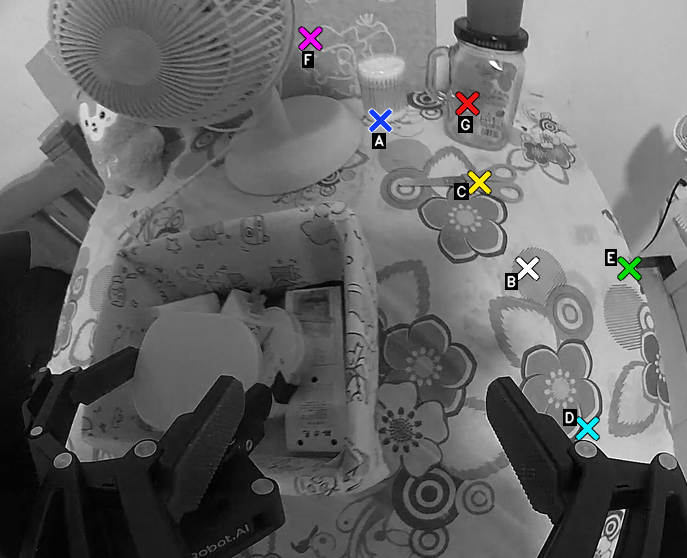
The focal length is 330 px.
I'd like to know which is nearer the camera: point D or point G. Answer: point D
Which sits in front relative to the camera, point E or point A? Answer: point E
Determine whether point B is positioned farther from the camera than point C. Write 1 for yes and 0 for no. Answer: 0
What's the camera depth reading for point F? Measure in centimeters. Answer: about 33.4 centimeters
